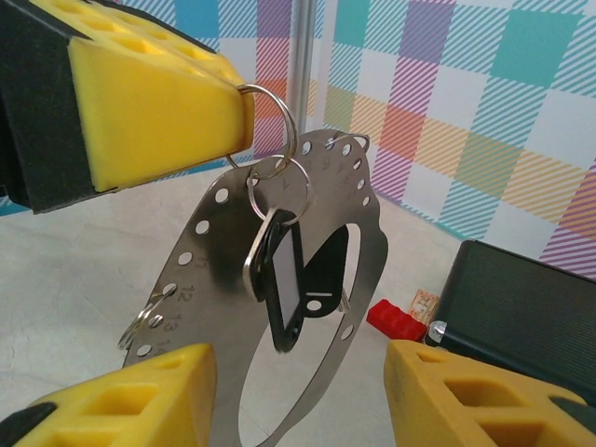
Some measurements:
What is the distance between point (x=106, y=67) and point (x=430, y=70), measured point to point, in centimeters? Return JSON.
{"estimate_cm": 65.5}
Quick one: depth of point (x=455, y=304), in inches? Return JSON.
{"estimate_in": 15.5}
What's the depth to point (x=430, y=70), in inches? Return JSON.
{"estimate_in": 24.6}
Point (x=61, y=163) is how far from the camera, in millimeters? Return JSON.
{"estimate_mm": 93}
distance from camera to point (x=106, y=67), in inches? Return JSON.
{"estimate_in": 3.1}
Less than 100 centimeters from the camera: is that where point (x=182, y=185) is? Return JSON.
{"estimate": true}
